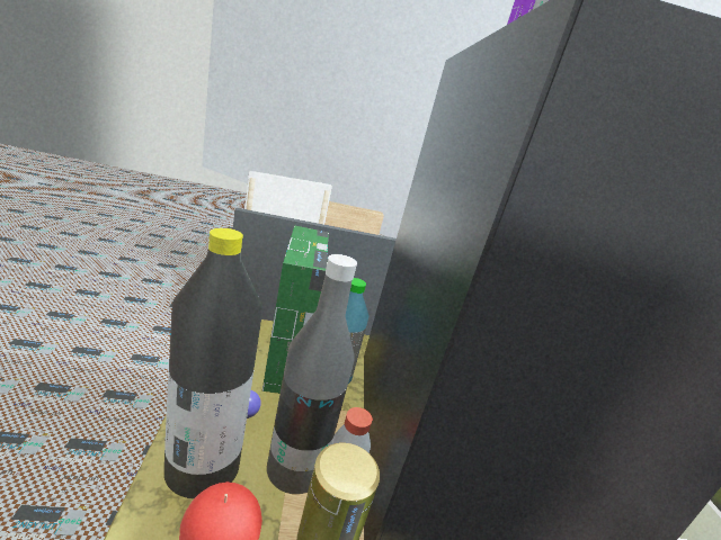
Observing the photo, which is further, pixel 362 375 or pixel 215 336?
pixel 362 375

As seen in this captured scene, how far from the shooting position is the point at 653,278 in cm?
28.4

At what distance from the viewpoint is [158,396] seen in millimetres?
1604

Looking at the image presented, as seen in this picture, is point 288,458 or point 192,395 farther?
point 288,458

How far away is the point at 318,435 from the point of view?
1.475ft

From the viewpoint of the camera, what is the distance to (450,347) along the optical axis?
311 mm

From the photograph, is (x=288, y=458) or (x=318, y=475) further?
(x=288, y=458)

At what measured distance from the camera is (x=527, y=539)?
0.39 meters

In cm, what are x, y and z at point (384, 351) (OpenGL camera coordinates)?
(3.5, -11.9, -57.0)

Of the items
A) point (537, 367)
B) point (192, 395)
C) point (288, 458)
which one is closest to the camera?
point (537, 367)

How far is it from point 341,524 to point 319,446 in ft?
0.32

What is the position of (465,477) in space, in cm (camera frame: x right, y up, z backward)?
(9.7, -19.2, -36.2)

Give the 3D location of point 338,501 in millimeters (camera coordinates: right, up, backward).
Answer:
(-20, -214, -363)

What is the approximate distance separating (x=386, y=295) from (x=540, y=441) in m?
0.35

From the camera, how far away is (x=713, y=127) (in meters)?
0.24

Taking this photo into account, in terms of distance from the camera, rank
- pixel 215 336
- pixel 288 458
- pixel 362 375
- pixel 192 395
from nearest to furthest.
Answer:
pixel 215 336, pixel 192 395, pixel 288 458, pixel 362 375

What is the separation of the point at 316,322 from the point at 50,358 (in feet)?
5.92

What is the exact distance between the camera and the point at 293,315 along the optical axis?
1.901 ft

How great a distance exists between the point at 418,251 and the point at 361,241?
44.3 centimetres

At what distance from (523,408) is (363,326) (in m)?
0.35

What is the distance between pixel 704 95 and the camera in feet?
0.78

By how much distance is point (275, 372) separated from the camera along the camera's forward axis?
0.62m

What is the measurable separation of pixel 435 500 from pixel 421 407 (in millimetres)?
106
